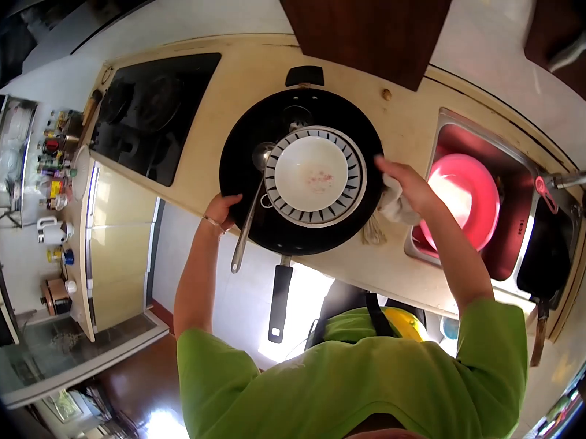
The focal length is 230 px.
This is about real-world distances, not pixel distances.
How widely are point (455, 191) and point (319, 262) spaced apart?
0.49 m

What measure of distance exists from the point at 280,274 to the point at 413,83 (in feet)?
1.65

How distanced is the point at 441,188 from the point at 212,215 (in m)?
0.63

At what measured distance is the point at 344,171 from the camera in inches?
13.87

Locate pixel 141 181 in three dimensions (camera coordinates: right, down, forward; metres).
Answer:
(-0.479, -0.119, 0.593)

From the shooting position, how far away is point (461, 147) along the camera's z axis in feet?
1.64

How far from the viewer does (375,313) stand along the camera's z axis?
461 millimetres

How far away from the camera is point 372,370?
0.728 feet

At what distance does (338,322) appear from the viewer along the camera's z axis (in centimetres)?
46.2

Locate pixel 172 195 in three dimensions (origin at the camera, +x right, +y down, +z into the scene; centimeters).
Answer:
(-34.5, -6.7, 57.7)

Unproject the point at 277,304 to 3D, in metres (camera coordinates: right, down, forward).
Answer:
(-0.030, 0.167, 0.418)

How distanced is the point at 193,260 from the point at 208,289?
5.8 cm

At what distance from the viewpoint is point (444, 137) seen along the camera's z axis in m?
0.49

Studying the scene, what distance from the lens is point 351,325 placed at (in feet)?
1.42

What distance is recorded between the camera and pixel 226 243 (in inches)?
55.77

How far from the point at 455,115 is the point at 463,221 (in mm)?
363

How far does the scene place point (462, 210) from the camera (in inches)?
22.72

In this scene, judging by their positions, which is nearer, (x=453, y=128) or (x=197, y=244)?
(x=197, y=244)

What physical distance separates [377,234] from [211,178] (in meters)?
0.43
